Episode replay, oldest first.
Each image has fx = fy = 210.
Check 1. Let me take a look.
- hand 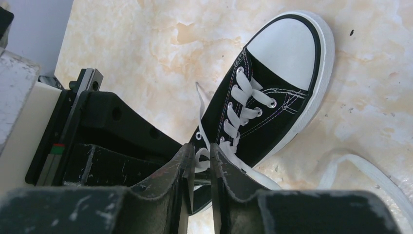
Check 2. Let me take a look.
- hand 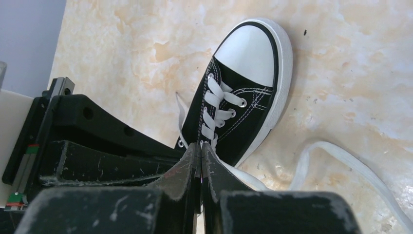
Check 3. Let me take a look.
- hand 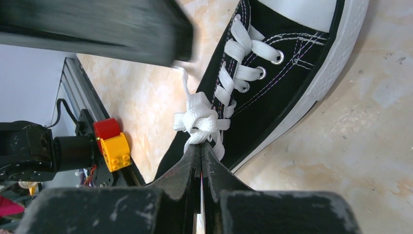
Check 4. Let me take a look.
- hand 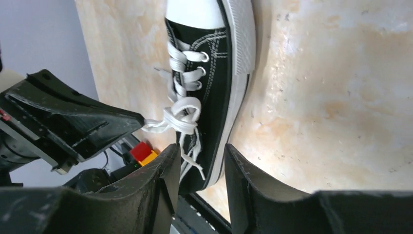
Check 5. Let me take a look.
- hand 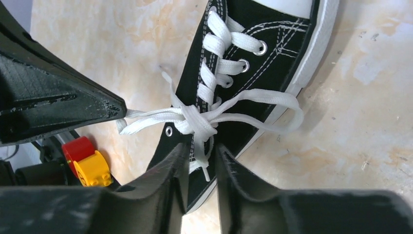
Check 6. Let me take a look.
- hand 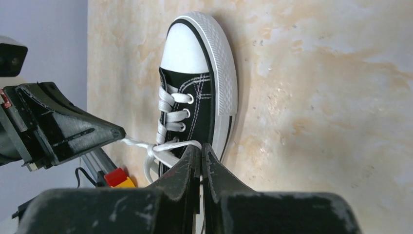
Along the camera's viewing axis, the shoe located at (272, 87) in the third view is 14.5 centimetres out.
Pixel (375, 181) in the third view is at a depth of 12.9 centimetres.
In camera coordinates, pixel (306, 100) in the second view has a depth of 20.2 centimetres.
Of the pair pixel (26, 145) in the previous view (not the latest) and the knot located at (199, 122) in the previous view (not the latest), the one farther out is pixel (26, 145) in the previous view (not the latest).
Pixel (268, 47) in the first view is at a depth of 18.2 centimetres.
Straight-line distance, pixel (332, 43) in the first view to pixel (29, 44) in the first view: 61.7 centimetres.
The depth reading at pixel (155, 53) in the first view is 31.4 centimetres.
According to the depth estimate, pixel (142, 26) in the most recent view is 32.4 centimetres from the camera.
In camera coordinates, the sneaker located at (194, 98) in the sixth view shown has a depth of 19.4 centimetres.
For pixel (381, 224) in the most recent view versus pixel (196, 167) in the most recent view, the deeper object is pixel (381, 224) in the most recent view.
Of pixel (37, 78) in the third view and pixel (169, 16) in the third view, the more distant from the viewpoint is pixel (37, 78) in the third view.
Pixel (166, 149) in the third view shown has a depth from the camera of 26.9 centimetres.
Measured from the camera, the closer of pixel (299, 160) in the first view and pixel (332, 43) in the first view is pixel (332, 43) in the first view.
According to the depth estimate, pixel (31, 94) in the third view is 57.0 centimetres from the camera.
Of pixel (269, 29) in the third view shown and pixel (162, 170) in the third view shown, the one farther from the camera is pixel (162, 170) in the third view shown.
